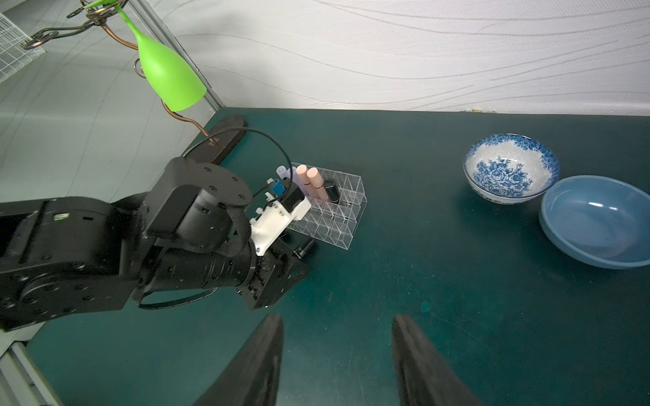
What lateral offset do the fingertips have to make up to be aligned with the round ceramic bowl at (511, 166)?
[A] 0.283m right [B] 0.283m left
[A]
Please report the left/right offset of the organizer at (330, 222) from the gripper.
0.005m left
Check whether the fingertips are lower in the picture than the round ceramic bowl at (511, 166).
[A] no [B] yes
[B]
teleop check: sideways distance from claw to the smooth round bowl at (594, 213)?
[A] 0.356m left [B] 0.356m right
[B]
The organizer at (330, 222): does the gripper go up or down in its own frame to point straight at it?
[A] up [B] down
[B]
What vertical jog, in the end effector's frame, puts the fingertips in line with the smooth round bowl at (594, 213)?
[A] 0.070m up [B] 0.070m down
[B]
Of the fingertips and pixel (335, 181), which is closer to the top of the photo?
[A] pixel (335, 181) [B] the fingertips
[A]
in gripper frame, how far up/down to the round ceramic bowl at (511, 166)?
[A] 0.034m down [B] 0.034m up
[A]
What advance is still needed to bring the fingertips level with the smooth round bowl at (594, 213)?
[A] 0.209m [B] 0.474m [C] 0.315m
[A]
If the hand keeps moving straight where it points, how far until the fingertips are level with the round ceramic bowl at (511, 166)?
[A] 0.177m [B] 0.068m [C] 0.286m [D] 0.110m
[C]
